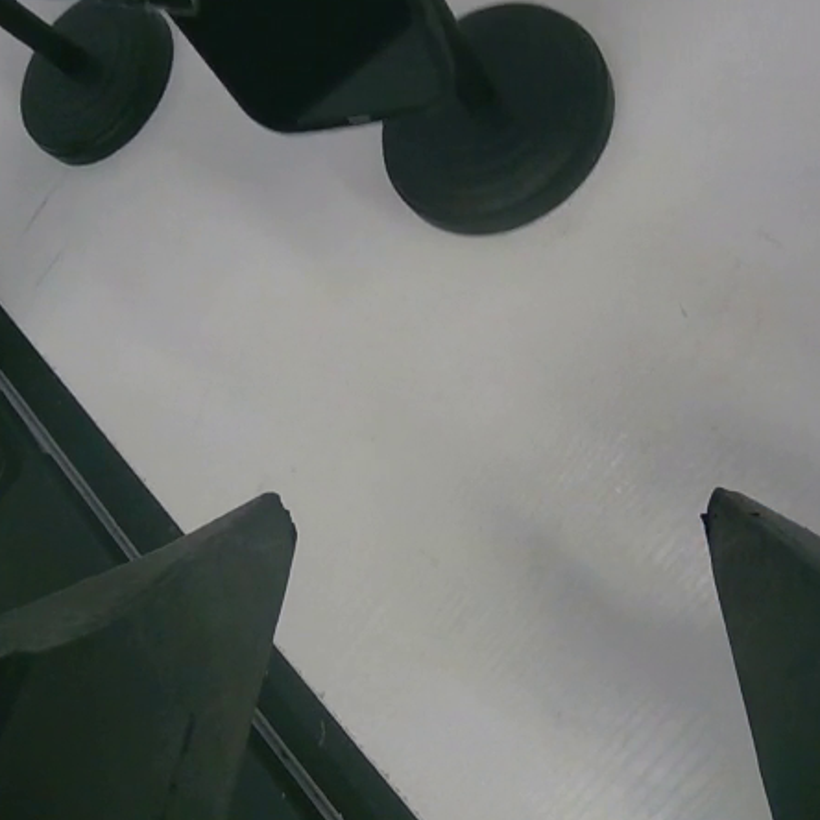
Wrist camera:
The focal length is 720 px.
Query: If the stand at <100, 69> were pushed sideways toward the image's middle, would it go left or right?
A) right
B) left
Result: A
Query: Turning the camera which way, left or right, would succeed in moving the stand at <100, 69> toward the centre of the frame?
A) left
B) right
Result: A
